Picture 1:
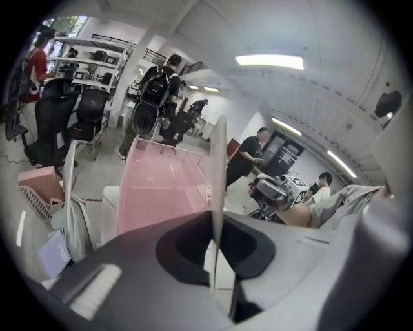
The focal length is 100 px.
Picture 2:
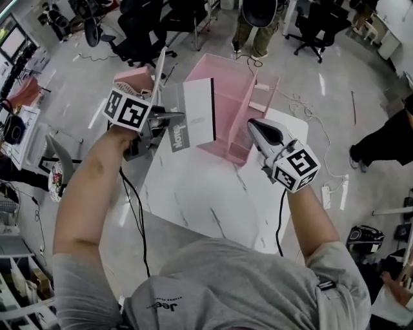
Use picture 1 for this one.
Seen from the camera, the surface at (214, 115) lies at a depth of 415 cm.
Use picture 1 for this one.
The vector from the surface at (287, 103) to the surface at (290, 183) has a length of 331 cm.
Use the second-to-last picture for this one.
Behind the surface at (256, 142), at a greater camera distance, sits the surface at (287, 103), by 57 cm.
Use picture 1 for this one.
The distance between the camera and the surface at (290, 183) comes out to 23 cm.
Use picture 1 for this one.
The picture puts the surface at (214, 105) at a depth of 415 cm.
